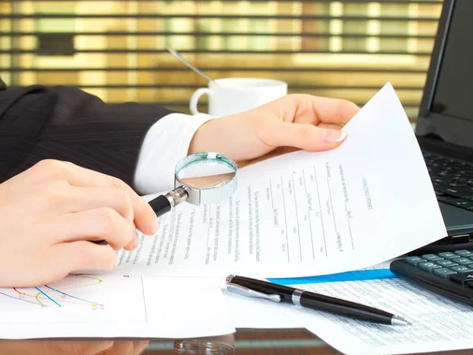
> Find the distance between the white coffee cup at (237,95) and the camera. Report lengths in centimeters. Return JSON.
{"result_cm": 109.0}
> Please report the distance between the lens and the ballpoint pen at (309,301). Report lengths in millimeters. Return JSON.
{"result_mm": 674}
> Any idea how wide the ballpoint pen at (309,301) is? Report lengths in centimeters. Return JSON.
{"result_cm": 1.0}
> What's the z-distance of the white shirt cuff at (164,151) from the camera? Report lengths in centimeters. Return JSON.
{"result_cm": 94.3}
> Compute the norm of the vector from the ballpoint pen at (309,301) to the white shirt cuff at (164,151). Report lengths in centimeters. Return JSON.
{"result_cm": 30.5}
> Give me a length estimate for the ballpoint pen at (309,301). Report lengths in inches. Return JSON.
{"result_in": 4.8}
